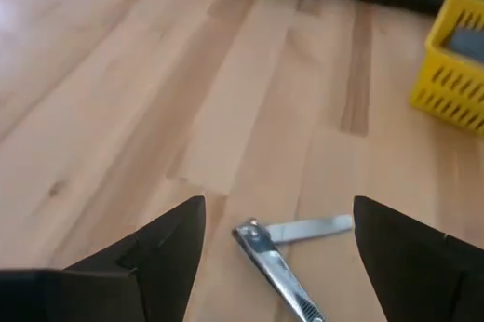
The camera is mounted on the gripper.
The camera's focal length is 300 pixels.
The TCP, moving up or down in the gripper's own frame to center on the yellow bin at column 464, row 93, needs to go 2.4 centimeters up.
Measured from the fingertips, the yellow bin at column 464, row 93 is 20.2 centimeters away.
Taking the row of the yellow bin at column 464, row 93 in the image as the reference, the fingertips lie below it.
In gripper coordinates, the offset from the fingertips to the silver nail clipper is 1.0 centimeters to the left, 4.8 centimeters down and 5.2 centimeters forward.
